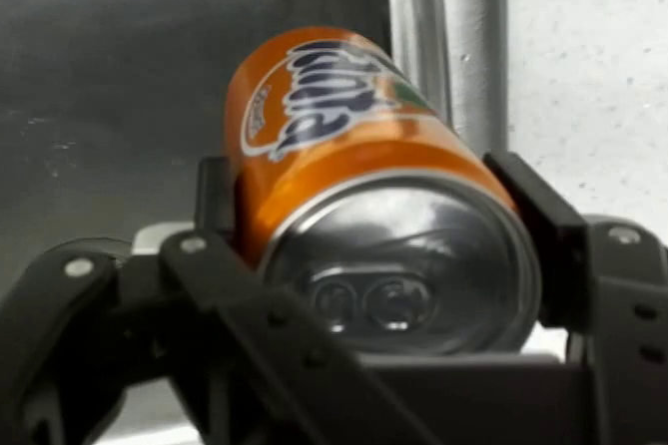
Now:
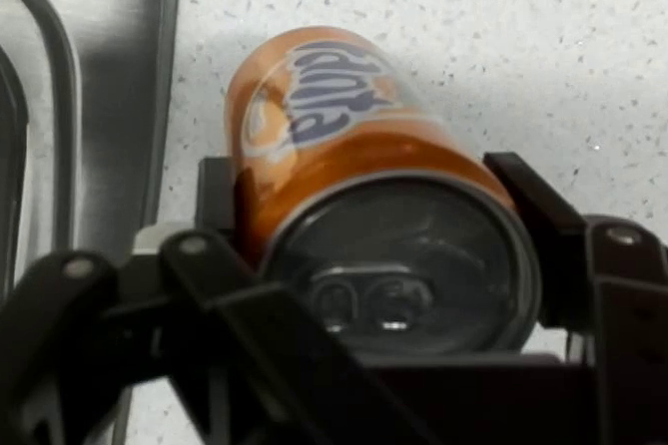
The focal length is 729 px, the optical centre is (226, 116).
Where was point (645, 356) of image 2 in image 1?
on the gripper
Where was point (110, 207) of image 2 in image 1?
out of view
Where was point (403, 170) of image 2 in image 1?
moved
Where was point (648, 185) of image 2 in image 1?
out of view
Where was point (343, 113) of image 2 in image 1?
moved
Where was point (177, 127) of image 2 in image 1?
out of view
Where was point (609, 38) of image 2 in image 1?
out of view
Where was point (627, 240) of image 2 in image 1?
on the gripper
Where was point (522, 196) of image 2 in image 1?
on the gripper
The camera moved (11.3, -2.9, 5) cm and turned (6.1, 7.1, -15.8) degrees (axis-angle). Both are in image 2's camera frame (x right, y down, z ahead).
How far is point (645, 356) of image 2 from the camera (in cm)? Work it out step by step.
Match in image 1: it moves with the camera, so can't triangulate
Estimated depth ≈ 8.6 cm
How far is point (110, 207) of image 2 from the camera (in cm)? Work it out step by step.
Match in image 1: out of view, so can't triangulate
Estimated depth ≈ 27.0 cm
